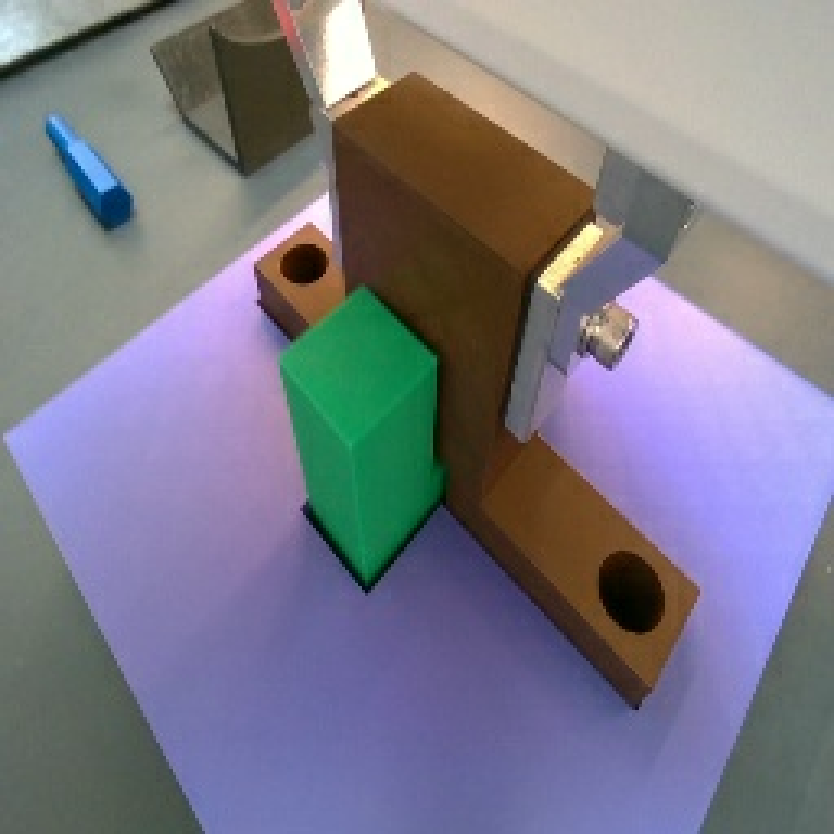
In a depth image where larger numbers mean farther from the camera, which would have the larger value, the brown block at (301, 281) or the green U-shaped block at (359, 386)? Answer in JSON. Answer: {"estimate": "the brown block"}
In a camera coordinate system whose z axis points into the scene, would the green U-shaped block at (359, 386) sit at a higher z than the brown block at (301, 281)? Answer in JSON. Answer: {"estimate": "no"}
